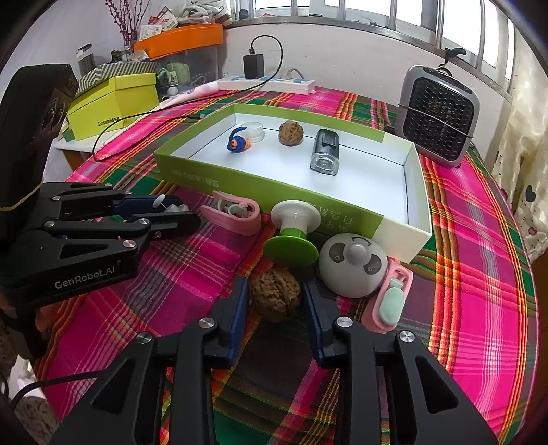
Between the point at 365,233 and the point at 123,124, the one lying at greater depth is the point at 123,124.
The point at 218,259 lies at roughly 14.2 centimeters from the camera.
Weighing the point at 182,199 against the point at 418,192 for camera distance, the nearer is the point at 418,192.
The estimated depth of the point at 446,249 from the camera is 14.0 centimeters.
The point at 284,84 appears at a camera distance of 38.6 centimeters.
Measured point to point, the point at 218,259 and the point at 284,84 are 42.5 centimeters apart.
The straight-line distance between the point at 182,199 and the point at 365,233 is 15.6 centimeters.
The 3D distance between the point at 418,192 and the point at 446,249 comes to 5.8 centimeters.
